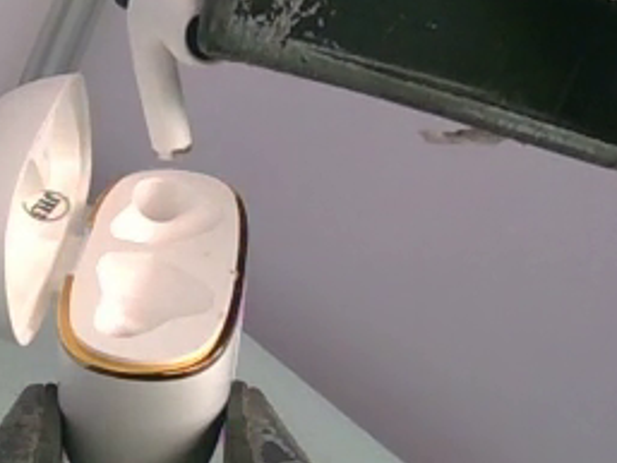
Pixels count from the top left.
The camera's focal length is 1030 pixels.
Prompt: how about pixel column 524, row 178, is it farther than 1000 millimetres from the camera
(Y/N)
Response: N

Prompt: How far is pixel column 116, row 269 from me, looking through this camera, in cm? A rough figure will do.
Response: The depth is 13 centimetres.

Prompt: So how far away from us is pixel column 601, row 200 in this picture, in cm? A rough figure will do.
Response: The depth is 69 centimetres.

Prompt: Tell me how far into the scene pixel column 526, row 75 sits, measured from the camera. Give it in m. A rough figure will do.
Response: The depth is 0.17 metres.

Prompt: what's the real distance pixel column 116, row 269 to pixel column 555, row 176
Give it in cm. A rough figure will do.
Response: Around 60 centimetres.

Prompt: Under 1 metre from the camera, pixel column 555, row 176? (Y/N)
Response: Y

